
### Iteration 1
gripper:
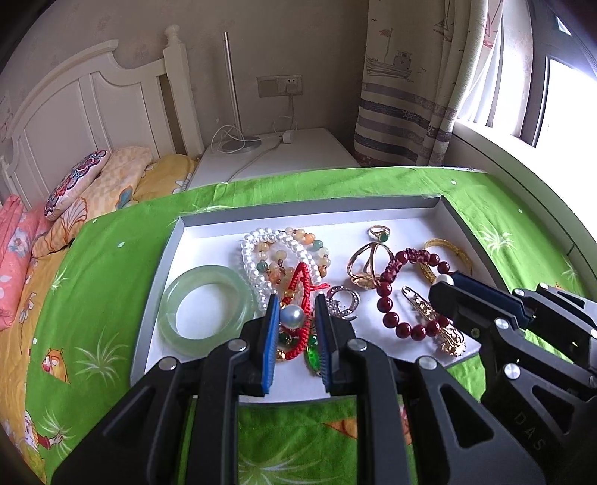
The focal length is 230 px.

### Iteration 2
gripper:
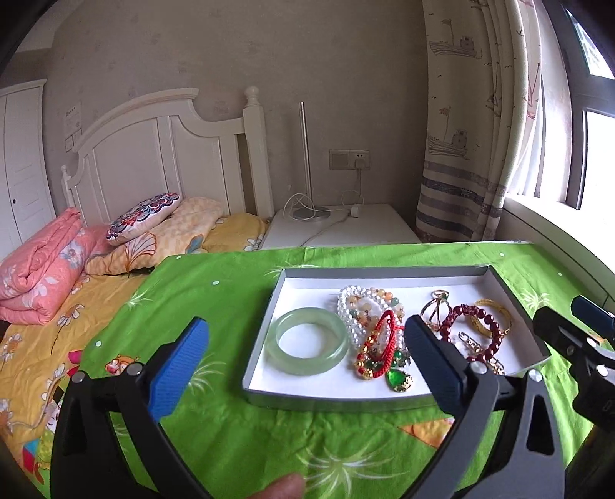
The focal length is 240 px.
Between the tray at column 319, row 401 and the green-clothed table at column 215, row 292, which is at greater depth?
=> the green-clothed table
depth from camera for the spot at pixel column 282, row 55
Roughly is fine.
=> 0.74 metres
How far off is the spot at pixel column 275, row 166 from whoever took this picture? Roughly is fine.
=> 0.97 metres
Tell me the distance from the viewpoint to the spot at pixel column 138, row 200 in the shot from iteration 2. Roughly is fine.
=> 1.02 metres
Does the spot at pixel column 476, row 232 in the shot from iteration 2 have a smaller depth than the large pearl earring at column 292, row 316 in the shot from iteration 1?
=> no
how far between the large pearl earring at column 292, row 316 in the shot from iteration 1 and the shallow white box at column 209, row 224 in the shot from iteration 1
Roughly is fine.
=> 0.15 metres
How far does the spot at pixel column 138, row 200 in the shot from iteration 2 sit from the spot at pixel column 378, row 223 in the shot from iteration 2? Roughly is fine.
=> 1.20 metres
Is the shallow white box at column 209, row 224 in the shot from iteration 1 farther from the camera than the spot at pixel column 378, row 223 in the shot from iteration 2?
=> no
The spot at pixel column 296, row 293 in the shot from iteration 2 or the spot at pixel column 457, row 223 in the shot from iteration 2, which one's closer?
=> the spot at pixel column 296, row 293 in the shot from iteration 2
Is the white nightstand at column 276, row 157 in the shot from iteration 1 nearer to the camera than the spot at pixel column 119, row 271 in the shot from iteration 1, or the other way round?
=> the spot at pixel column 119, row 271 in the shot from iteration 1
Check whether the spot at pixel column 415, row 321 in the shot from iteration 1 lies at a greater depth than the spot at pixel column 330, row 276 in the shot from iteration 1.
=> no
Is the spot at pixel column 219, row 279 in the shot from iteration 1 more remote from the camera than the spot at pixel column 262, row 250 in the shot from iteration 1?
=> no
